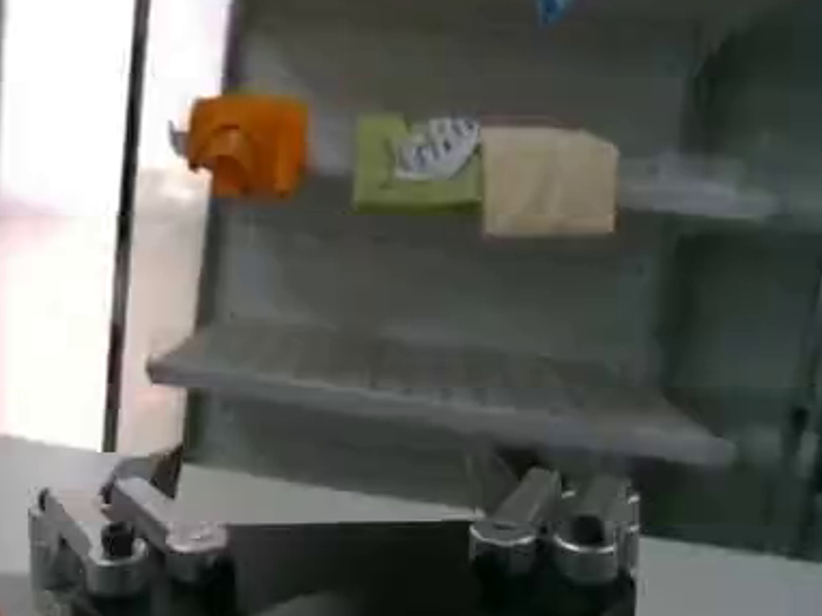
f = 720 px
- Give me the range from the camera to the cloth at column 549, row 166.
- It's about 103.3 centimeters away.
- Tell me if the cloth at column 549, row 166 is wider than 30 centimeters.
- no
